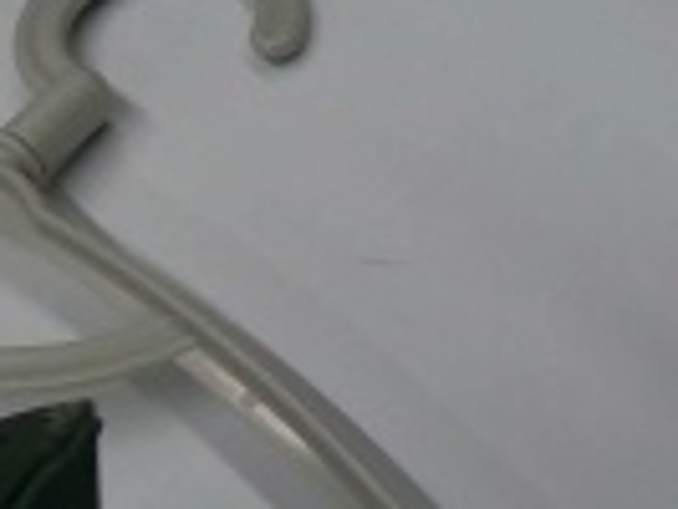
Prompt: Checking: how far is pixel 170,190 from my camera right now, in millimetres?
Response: Somewhere near 234 millimetres.

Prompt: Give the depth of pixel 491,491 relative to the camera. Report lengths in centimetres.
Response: 18.3 centimetres, roughly.

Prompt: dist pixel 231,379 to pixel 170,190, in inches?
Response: About 1.9 inches apart.

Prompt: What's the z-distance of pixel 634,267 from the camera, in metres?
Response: Pixel 634,267 sits about 0.205 metres away.

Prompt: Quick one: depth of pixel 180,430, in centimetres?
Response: Roughly 20.0 centimetres.

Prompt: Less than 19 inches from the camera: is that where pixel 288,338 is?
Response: yep

